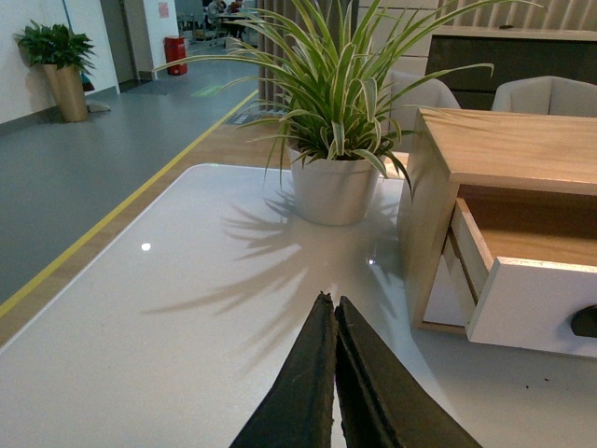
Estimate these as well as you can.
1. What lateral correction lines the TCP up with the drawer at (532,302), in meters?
0.157 meters to the right.
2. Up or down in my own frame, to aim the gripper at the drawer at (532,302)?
Down.
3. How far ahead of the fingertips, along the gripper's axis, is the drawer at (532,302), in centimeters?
12.2 centimeters.
